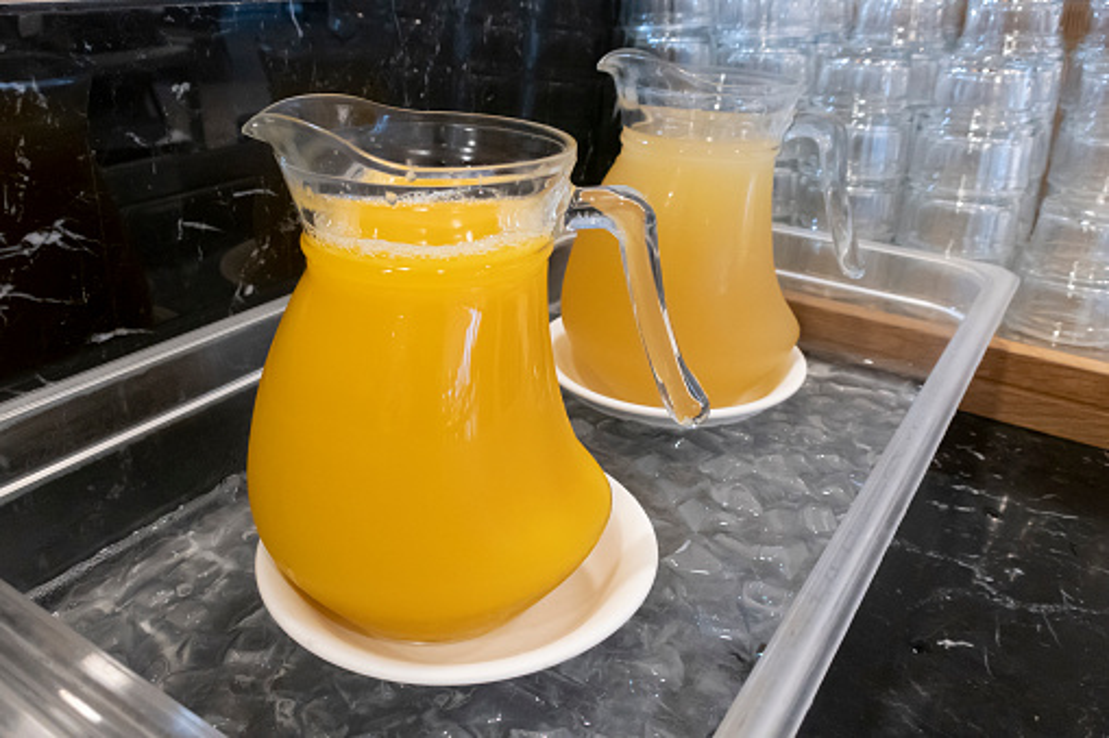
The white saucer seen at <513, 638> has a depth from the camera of 0.562 metres.
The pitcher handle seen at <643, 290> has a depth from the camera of 0.605 metres.
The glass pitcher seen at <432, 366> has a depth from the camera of 0.529 metres.
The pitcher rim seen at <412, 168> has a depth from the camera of 0.516 metres.
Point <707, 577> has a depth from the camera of 0.645 metres.
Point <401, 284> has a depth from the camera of 0.525 metres.
